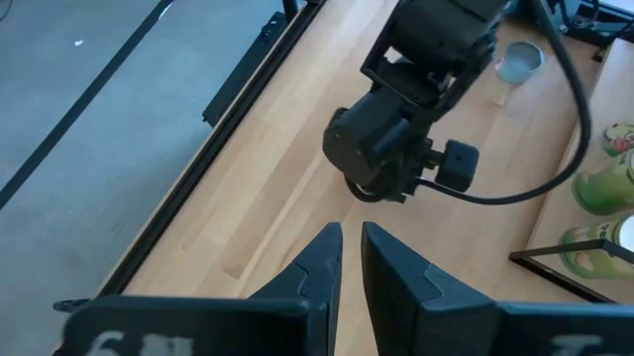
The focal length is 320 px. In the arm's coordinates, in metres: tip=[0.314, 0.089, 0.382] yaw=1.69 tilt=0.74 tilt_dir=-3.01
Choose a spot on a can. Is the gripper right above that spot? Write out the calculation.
Can: pixel (592, 265)
Going straight down, the gripper lands at: (333, 296)
Gap right in the image ~ 0.307 m
Gap up in the image ~ 0.028 m
Image right, in the arm's axes = (cos(yaw), sin(yaw)) = (cos(1.69), sin(1.69)) = (-0.119, 0.993)
Image up, in the arm's axes = (-sin(yaw), cos(yaw)) = (-0.993, -0.119)
Move = gap right * image right + gap up * image up = 0.307 * (-0.119, 0.993) + 0.028 * (-0.993, -0.119) = (-0.064, 0.302) m
Goal = tip + move = (0.314, 0.089) + (-0.064, 0.302) = (0.250, 0.391) m
Distance to move = sqrt((-0.064)**2 + 0.302**2) = 0.309 m
Lined up (within 0.02 m)? 0.309 >= 0.02, so no
